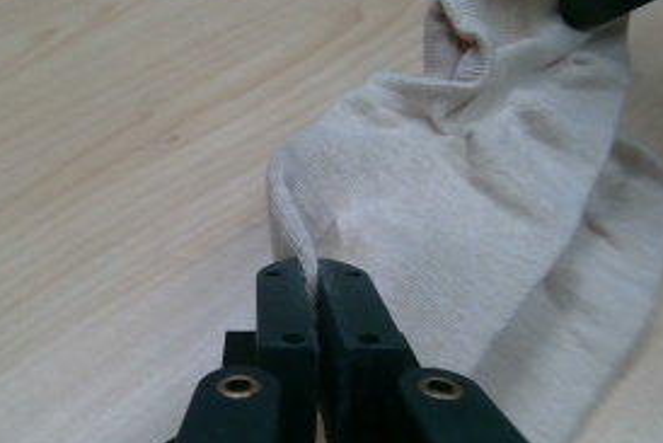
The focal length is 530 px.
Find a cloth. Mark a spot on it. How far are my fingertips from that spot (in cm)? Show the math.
Where the fingertips would meet: at (301, 308), depth ≈ 11.4 cm
Cloth: at (465, 182), depth ≈ 16.8 cm
Forward = object depth - fingertip depth = 16.8 - 11.4 = 5.4 cm
Right of the fingertips ≈ 5.7 cm
Down from the fingertips ≈ -3.7 cm
Total distance = √(forward² + right² + down²) = √(5.4² + 5.7² + (-3.7)²) = 8.7 cm
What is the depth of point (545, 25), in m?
0.19
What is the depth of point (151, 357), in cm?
16.9
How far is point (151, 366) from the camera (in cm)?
16.7
